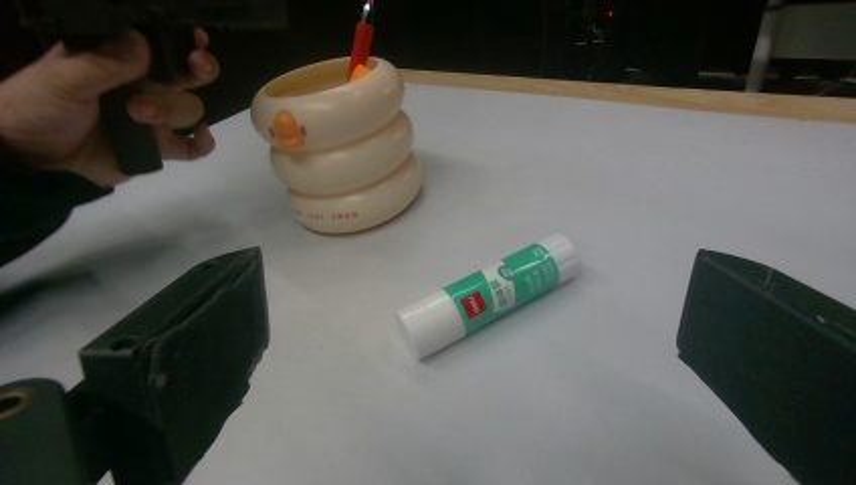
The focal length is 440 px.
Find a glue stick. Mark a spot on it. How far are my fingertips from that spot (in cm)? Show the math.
Where the fingertips would meet: at (462, 267), depth ≈ 11.2 cm
Glue stick: at (441, 318), depth ≈ 20.3 cm
Forward = object depth − fingertip depth = 20.3 − 11.2 = 9.1 cm
Right of the fingertips ≈ -0.2 cm
Down from the fingertips ≈ 2.9 cm
Total distance = √(forward² + right² + down²) = √(9.1² + (-0.2)² + 2.9²) = 9.6 cm
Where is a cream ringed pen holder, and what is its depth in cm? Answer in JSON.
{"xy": [332, 122], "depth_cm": 25.6}
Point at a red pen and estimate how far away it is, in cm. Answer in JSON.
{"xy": [364, 33], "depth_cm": 29.3}
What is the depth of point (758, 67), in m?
1.352
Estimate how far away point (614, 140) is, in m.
0.349
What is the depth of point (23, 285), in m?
0.342
